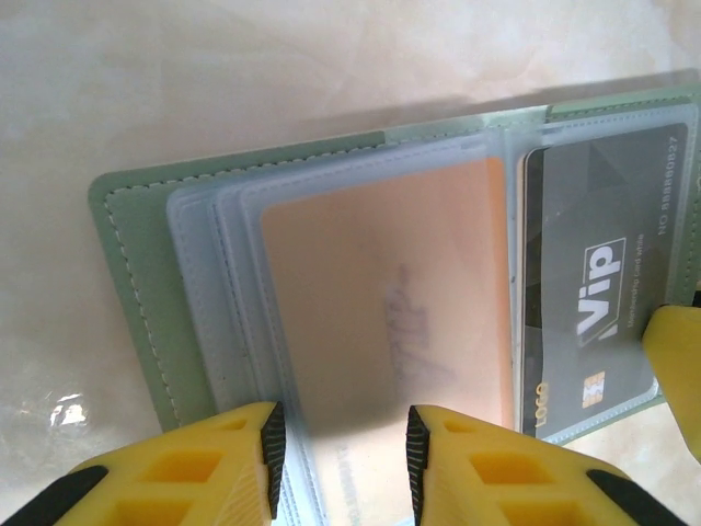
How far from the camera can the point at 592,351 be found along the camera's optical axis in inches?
4.95

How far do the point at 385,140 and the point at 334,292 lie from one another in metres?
0.035

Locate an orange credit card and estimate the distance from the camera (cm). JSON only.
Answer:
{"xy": [385, 308], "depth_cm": 9.8}

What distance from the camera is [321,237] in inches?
3.57

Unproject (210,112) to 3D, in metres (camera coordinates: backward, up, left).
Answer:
(-0.082, 0.030, 0.025)

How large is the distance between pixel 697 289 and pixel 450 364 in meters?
0.094

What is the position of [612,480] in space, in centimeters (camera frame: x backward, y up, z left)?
(-6.2, -3.1, -3.9)

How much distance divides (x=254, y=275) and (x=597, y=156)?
91mm

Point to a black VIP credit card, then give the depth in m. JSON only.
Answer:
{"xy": [597, 295], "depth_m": 0.120}

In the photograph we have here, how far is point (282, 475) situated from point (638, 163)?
12.1 centimetres

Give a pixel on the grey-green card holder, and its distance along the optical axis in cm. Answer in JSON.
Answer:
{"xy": [129, 252], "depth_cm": 8.3}

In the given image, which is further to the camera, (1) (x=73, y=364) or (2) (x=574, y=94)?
(2) (x=574, y=94)

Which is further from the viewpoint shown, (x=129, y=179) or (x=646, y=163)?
(x=646, y=163)

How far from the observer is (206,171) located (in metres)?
0.083

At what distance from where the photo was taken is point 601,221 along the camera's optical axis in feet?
0.373

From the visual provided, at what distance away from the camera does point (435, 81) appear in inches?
3.77

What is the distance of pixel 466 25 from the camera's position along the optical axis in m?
0.095

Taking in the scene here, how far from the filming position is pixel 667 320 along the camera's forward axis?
0.400ft

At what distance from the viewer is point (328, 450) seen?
10.2 centimetres
